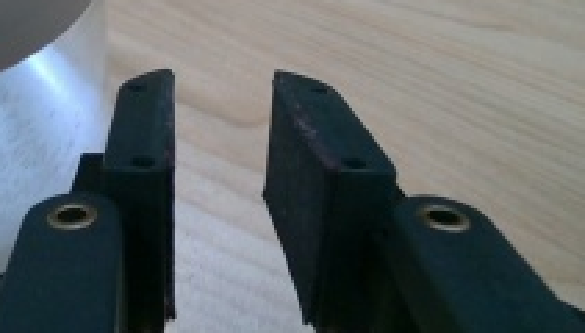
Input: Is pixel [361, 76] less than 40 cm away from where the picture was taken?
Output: Yes.
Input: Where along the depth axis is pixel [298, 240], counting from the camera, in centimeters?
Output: Approx. 9.2 cm.
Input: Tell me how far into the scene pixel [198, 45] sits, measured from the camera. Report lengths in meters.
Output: Approx. 0.215 m.
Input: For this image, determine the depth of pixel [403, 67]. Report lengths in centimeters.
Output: Approx. 22.6 cm.
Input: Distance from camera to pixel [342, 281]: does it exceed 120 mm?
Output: No.
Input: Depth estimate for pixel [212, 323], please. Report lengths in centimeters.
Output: Approx. 15.2 cm.
